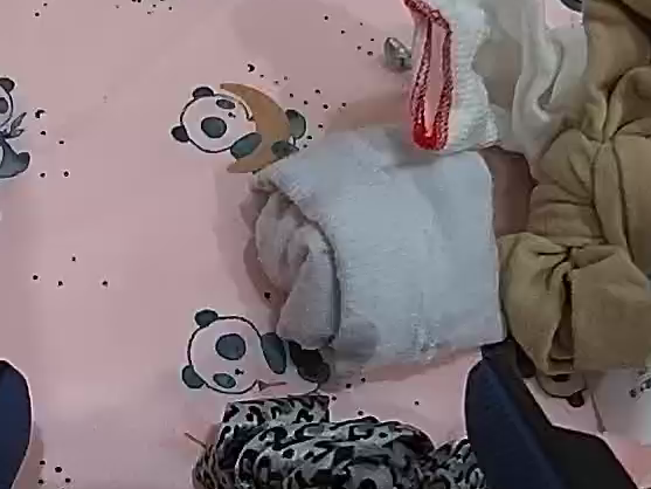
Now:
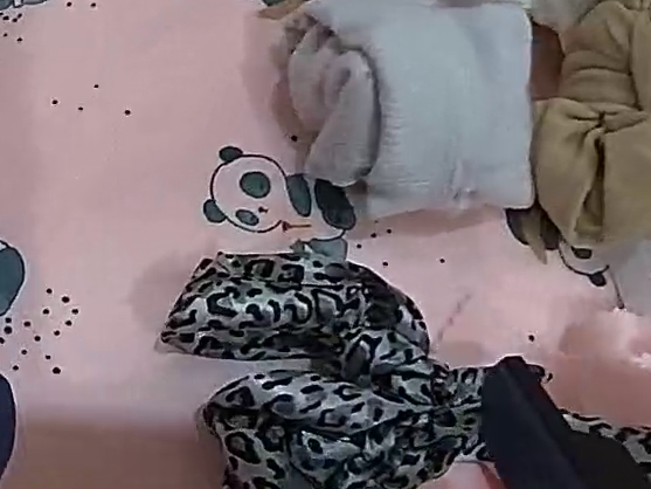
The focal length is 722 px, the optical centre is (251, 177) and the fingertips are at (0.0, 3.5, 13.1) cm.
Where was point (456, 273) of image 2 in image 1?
[431, 412]
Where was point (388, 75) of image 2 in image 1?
[345, 249]
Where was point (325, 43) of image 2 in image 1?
[286, 212]
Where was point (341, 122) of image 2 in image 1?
[304, 294]
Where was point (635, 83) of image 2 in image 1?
[599, 217]
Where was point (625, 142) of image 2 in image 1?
[591, 279]
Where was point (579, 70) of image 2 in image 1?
[545, 204]
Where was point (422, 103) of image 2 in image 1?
[381, 269]
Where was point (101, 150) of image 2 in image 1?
[82, 322]
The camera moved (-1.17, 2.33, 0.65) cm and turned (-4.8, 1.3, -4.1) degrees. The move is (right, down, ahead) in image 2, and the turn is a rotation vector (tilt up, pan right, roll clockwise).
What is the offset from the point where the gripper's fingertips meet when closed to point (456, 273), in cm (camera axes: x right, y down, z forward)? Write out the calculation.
Same point in image 1: (431, 412)
Lens distortion: too large to triangulate
Depth by eye ≈ 16.2 cm
Right of the camera ≈ 4.8 cm
Down from the camera ≈ 2.2 cm
From the fingertips = (right, down, depth) - fingertips = (4.8, 2.2, 16.2) - (0.0, 3.5, 13.1) = (4.8, -1.3, 3.1) cm
Between the fingers? no
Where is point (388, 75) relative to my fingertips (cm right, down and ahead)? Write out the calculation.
Same point in image 1: (345, 249)
Lens distortion: small
Corrected for the turn = (345, 249) rotated by (4.8, -1.3, 4.1) degrees = (325, 194)
Parallax in y = 194 - 75 = 119 px
Pixels from centre = 194 - 177 = 17 px
Depth = (focal length * move down - pixels from centre * move ahead) / parallax = (722 * 2.33 - 17 * 0.65) / 119 = (1682.26 - 11.05) / 119 = 1671.21 / 119 = 14.0 cm
Right of the camera = (x - centre x) * depth / focal length = (388 - 251) * 14.0 / 722 = 2.7 cm
Down from the camera = (y - centre y) * depth / focal length = (75 - 177) * 14.0 / 722 = -2.0 cm
From the fingertips = (right, down, depth) - fingertips = (2.7, -2.0, 14.0) - (0.0, 3.5, 13.1) = (2.7, -5.5, 0.9) cm
Between the fingers? no
